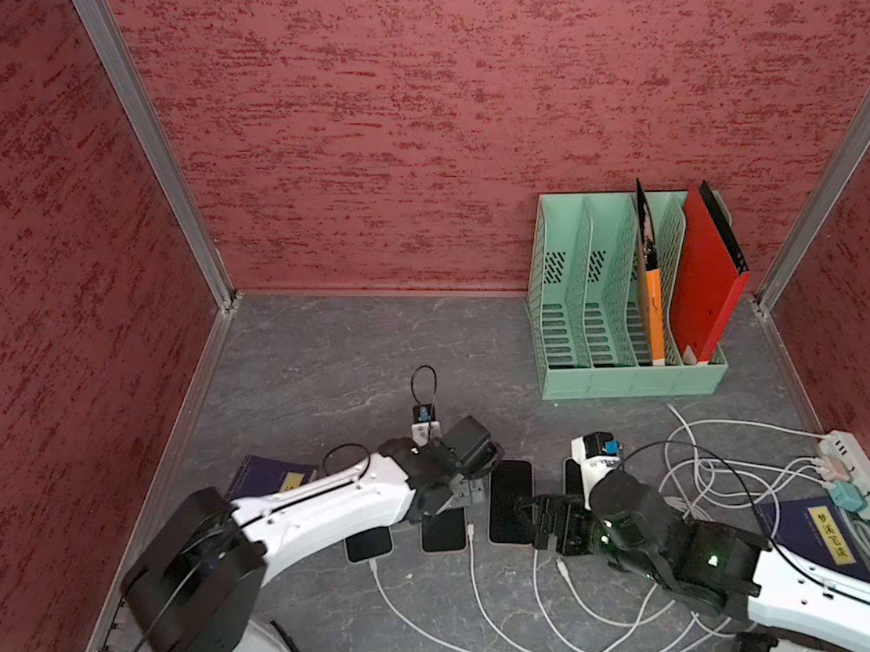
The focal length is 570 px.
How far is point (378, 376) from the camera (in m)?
1.096
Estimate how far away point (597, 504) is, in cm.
58.4
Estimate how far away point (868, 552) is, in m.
0.898
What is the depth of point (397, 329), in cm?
117.2
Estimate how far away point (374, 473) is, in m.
0.577
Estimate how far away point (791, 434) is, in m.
1.010
